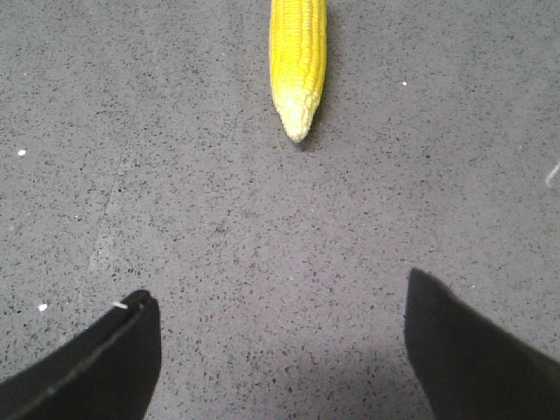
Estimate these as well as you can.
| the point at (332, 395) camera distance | 245 millimeters. |
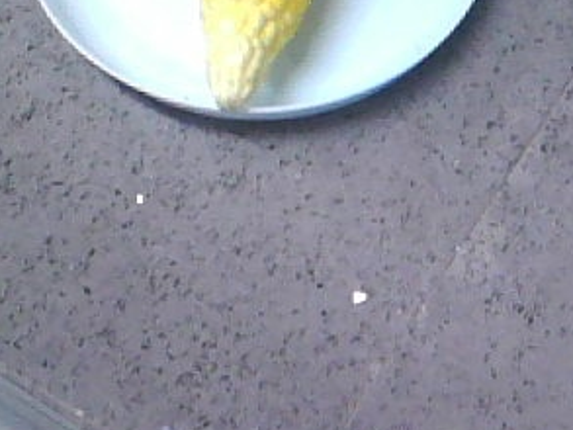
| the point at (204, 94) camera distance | 365 millimeters. |
